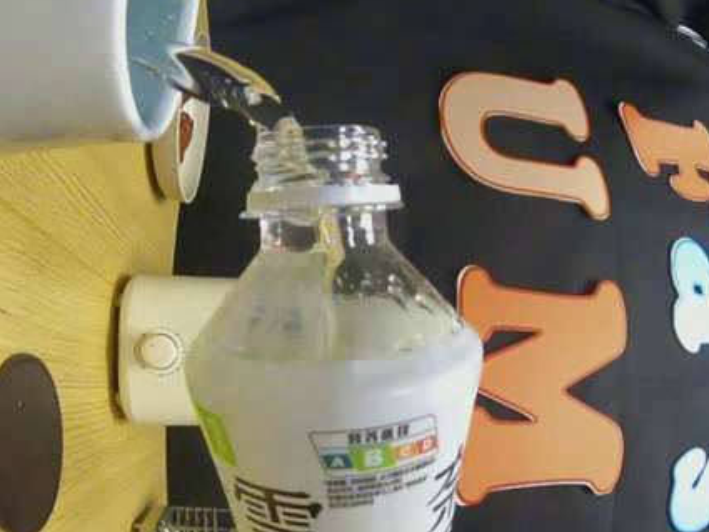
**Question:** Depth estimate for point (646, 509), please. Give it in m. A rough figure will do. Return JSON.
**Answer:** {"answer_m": 0.67}

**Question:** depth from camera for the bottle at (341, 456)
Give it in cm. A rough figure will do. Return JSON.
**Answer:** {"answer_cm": 8}

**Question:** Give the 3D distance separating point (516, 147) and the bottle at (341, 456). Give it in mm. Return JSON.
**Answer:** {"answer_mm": 773}

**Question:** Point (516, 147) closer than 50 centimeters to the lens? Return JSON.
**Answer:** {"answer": false}

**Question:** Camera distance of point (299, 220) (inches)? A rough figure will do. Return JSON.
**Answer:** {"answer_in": 4}

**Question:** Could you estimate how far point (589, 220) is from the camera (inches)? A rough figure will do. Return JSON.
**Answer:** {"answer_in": 30}

